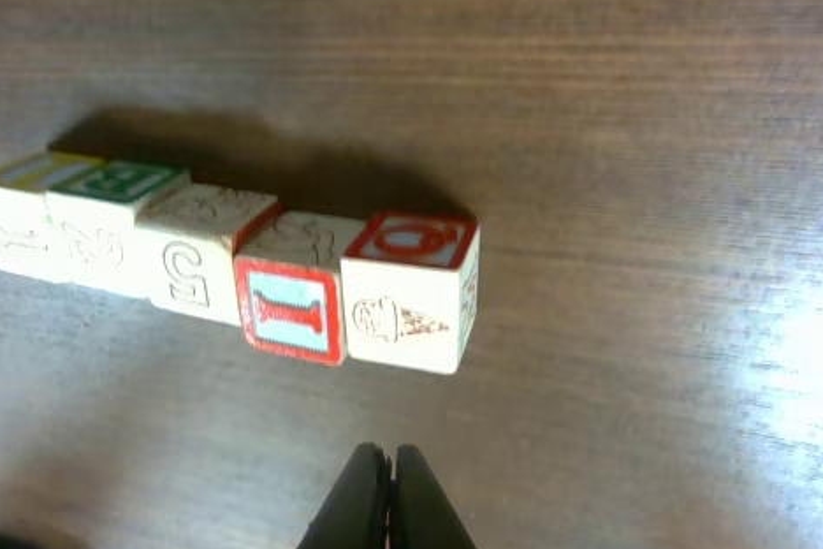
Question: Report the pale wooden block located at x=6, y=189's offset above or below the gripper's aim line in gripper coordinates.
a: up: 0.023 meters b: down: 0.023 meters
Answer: a

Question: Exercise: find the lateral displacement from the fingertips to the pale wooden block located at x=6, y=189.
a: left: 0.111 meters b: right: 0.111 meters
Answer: a

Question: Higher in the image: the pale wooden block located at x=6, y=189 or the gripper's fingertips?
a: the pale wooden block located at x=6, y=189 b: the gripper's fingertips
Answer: a

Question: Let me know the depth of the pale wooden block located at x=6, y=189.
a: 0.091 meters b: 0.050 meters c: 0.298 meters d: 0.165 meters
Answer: d

